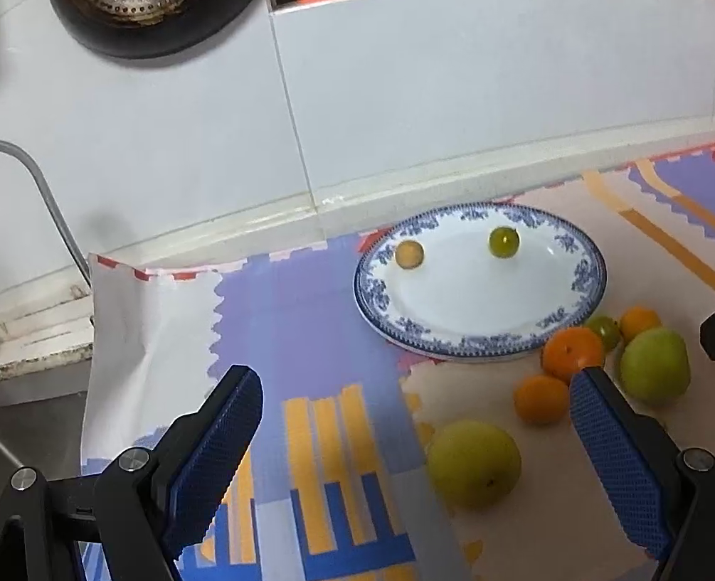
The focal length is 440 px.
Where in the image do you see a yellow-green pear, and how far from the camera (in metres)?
(472, 464), 0.199 metres

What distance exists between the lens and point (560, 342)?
0.839 ft

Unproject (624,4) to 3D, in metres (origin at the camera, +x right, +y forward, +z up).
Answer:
(0.296, 0.349, 0.324)

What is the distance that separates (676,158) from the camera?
45.0 cm

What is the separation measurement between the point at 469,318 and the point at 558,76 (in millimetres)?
294

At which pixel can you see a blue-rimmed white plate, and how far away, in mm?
[578,300], 308 mm

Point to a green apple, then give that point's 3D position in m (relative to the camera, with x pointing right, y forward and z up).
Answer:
(654,364), at (0.173, 0.213, -0.048)

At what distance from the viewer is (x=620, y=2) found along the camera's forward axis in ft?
1.14

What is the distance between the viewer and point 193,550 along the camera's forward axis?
22.5 centimetres

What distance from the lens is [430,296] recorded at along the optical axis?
365mm

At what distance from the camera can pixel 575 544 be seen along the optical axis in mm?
183

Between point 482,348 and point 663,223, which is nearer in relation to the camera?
point 482,348

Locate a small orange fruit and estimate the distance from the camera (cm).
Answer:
(408, 254), 39.3 cm

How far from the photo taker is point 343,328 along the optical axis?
14.15 inches

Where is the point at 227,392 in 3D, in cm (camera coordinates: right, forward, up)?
(-3.2, 10.1, -2.5)

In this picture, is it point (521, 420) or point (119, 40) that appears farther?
point (119, 40)

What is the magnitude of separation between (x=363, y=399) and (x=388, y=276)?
12.8cm

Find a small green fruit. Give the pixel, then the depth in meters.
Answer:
(503,241), 0.375 meters

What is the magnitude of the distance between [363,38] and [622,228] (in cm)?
31.9

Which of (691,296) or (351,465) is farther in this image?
(691,296)

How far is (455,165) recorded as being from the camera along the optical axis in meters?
0.45

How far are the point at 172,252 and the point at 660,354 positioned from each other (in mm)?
448
